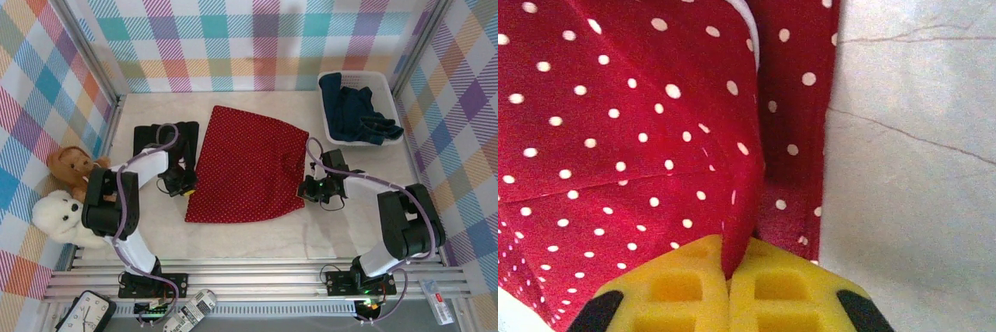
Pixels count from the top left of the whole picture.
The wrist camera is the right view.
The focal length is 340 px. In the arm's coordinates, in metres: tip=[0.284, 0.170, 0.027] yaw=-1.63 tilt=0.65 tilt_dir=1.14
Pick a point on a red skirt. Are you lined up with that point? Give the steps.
Red skirt: pixel (606, 91)
Where the gripper would land if it went straight down: (756, 229)
Error right in the image: about -0.046 m
Error up in the image: about 0.042 m
Image right, in the arm's axes = (cos(yaw), sin(yaw)) = (cos(-1.63), sin(-1.63)) = (-0.059, -0.998)
Image up, in the arm's axes = (-sin(yaw), cos(yaw)) = (0.998, -0.059)
Move = error right * image right + error up * image up = -0.046 * (-0.059, -0.998) + 0.042 * (0.998, -0.059) = (0.045, 0.043) m
Goal = tip + move = (0.284, 0.170) + (0.045, 0.043) = (0.329, 0.213) m
Length of the move = sqrt(0.045^2 + 0.043^2) = 0.062 m
Lined up (within 0.02 m)? 0.062 >= 0.02, so no
